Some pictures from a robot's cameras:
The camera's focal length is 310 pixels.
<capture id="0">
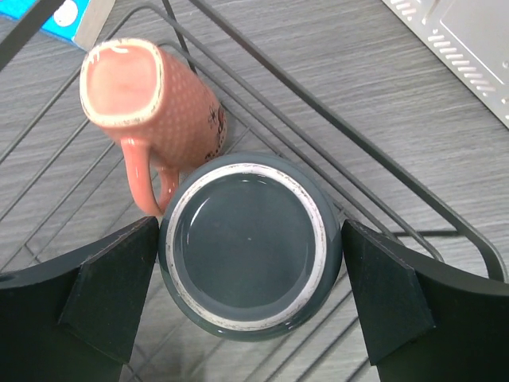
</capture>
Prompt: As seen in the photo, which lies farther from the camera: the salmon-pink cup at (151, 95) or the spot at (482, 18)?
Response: the spot at (482, 18)

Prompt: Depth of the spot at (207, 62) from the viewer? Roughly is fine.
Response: ~26 cm

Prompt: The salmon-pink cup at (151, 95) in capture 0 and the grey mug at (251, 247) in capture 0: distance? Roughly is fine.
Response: ~8 cm

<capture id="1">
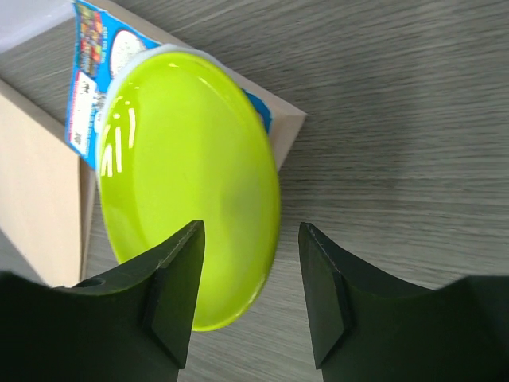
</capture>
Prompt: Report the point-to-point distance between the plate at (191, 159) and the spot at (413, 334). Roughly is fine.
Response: ~15 cm

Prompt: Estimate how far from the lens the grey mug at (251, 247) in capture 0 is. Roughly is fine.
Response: ~14 cm

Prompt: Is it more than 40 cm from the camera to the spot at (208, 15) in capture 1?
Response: no

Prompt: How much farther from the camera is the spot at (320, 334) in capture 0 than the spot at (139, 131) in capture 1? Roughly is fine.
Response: 3 cm

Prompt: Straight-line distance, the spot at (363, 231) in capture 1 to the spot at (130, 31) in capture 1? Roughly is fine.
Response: ~19 cm

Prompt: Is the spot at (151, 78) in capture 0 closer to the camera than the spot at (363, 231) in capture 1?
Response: yes

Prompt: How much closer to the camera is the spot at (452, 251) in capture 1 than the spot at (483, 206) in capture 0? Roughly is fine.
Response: 7 cm

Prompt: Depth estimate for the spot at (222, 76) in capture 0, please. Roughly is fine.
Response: ~26 cm

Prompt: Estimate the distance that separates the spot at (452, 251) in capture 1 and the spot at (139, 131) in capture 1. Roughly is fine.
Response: ~19 cm

